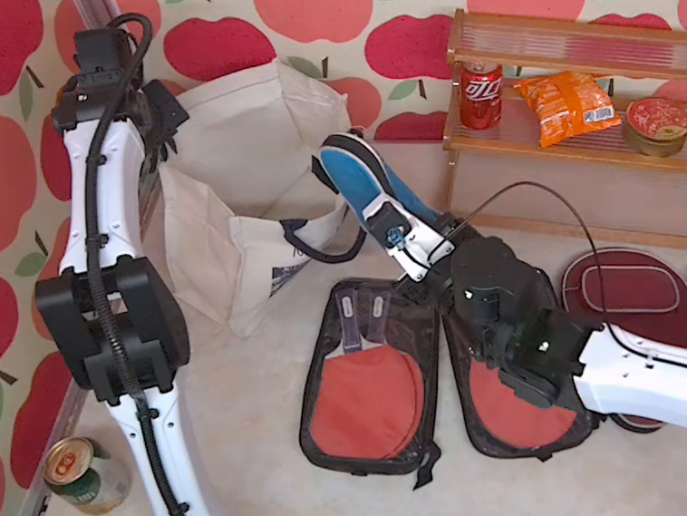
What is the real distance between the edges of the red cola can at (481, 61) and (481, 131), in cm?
11.3
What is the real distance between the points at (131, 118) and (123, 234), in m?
0.155
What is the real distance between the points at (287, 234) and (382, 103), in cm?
44.3
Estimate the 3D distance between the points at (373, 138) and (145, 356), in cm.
74.2
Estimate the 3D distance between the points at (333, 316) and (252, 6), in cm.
50.9
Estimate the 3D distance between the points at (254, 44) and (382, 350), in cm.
54.8
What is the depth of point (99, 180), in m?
0.620
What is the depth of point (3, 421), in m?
0.837
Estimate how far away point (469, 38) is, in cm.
106.9
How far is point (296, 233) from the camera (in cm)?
84.0
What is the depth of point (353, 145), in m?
0.699
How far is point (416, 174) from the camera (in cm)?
118.6
